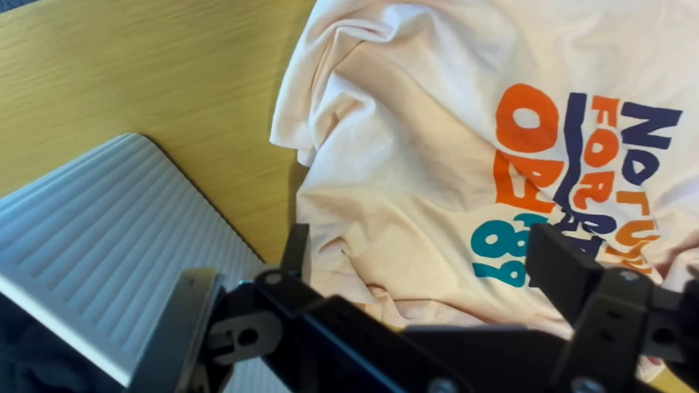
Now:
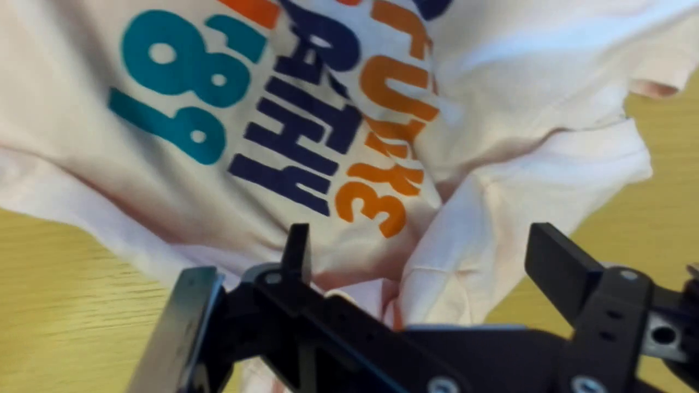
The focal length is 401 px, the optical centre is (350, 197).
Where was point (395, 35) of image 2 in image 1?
[633, 207]
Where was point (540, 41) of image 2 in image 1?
out of view
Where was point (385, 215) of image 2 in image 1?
hidden
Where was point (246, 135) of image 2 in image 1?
hidden
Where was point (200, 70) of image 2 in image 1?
[511, 241]
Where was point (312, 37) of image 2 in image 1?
[586, 221]
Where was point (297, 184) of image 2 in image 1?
hidden
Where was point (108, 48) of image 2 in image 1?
[467, 245]
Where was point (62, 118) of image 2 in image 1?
[445, 282]
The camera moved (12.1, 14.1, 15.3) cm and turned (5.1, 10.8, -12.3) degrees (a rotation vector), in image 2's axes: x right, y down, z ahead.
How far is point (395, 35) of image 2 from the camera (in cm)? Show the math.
Same point in image 1: (633, 207)
Lens distortion: small
Without the rotation = (633, 207) rotated by (-5.1, -10.8, 12.3) degrees = (524, 287)
Disparity in y = 287 - 35 = 252 px
Pixels from centre = 287 - 197 = 90 px
Depth = (focal length · move down - pixels from centre · move ahead) / disparity = (401 · 14.1 - 90 · 15.3) / 252 = (5654.1 - 1377) / 252 = 4277.1 / 252 = 17.0 cm
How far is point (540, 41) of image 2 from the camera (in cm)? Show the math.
Same point in image 1: out of view, so can't triangulate
Depth ≈ 18.9 cm
